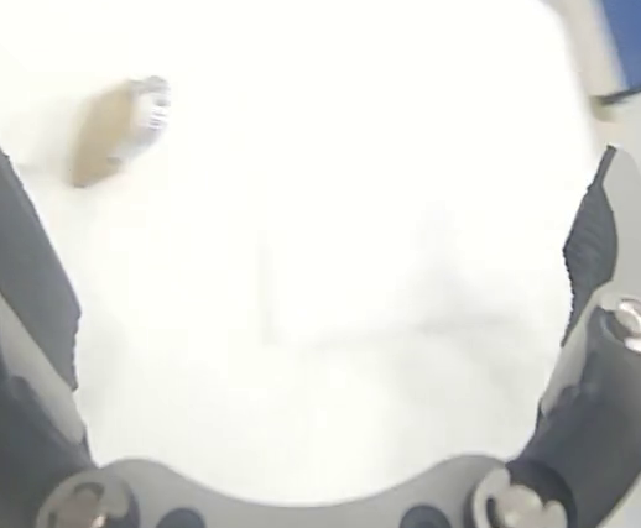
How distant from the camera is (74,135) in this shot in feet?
0.88

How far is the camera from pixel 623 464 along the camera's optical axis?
76mm

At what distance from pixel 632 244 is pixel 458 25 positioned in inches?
21.39

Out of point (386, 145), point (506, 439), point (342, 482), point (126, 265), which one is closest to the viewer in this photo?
point (126, 265)

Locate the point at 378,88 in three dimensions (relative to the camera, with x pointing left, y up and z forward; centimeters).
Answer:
(-4.6, 13.6, 45.0)

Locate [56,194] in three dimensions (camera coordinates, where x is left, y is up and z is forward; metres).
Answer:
(0.117, 0.030, 0.261)

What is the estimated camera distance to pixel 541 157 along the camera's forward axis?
672mm

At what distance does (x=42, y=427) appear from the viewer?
0.08 m

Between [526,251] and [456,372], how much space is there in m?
0.18

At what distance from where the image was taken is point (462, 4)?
0.59 metres

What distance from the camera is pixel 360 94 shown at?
43.2cm

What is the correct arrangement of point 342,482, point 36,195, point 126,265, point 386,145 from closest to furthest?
point 36,195
point 126,265
point 342,482
point 386,145

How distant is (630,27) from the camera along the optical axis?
2.90m

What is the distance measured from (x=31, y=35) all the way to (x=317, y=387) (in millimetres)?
244

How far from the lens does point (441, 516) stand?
0.07m

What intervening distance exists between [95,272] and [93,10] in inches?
5.15

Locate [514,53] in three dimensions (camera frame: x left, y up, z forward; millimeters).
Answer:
(-232, 246, 669)

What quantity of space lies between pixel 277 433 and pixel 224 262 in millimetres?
96

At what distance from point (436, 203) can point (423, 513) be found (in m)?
0.43

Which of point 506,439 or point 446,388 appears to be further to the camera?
point 506,439

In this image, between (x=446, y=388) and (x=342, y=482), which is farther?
(x=446, y=388)

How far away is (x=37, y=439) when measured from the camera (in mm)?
76
